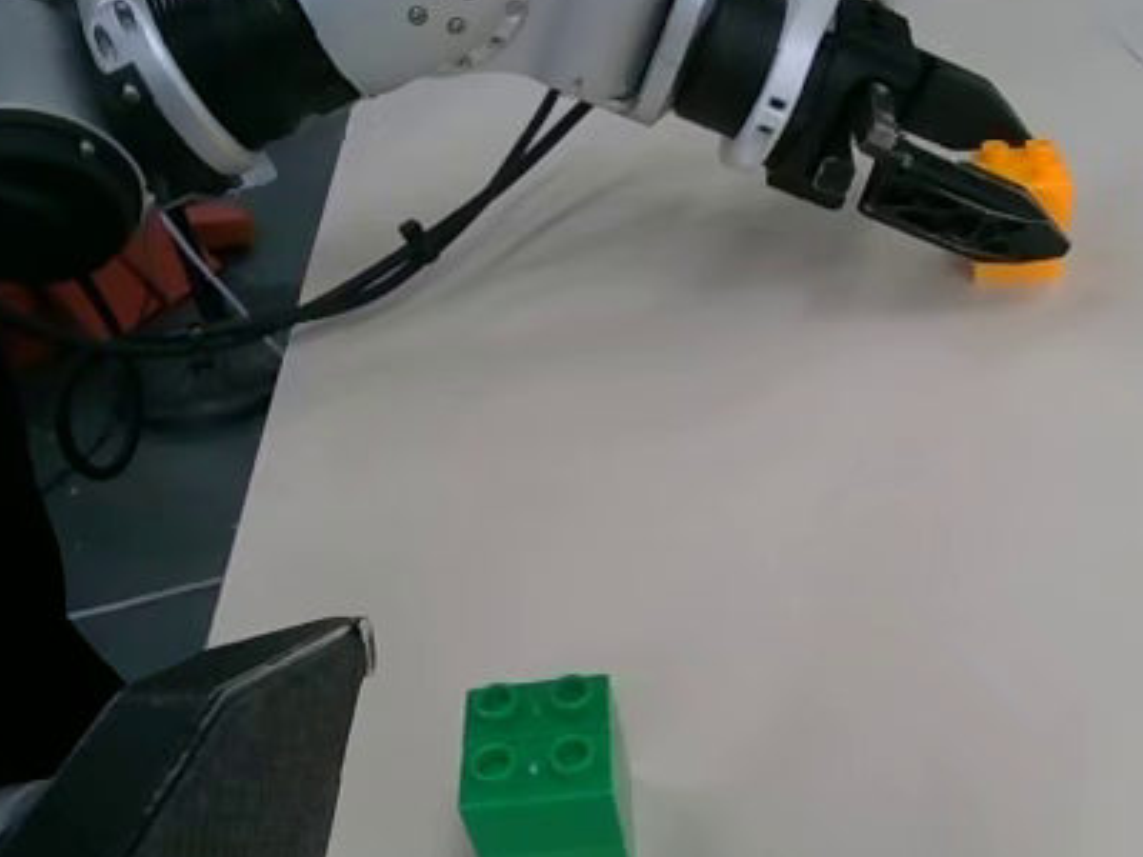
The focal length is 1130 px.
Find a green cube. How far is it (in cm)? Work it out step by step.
Location: (550, 787)
Opposite edges: (457, 798), (619, 781)
Apparent size = sqrt((619 - 457)^2 + (798 - 781)^2) = 163 px
Physical size: about 3.2 cm
Depth = focal length * physical size / apparent size = 1130 * 3.2 / 163 = 22.2 cm
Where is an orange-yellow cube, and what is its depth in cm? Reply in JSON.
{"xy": [1027, 175], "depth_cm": 38.5}
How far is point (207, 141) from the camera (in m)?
0.342
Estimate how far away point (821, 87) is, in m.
0.357
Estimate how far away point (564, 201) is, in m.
0.492
